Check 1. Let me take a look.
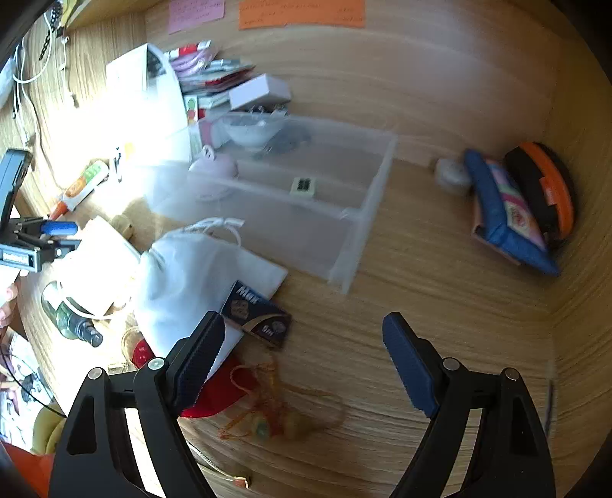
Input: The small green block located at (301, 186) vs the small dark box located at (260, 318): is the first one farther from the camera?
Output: yes
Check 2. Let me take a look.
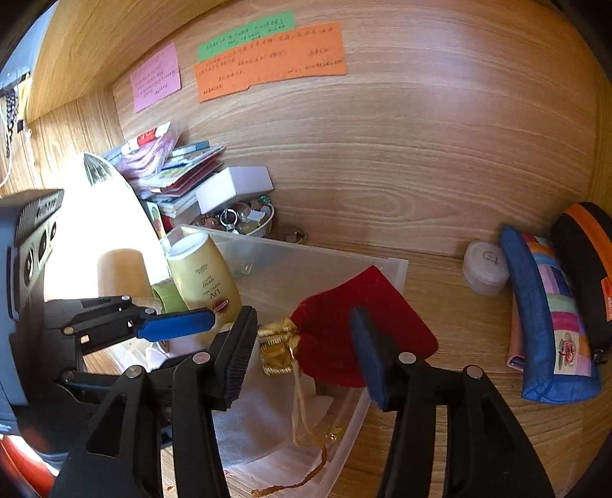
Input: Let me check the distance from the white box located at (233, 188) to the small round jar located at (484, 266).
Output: I get 27.6cm.
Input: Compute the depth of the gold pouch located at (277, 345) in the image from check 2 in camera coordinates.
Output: 11.7cm, roughly.
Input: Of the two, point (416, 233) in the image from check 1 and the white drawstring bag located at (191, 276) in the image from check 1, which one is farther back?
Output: Point (416, 233) in the image from check 1 sits farther back.
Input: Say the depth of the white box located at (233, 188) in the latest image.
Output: Around 23.2cm.
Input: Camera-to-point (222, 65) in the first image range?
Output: Roughly 25.7cm.
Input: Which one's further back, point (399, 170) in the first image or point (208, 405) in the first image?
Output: That would be point (399, 170) in the first image.
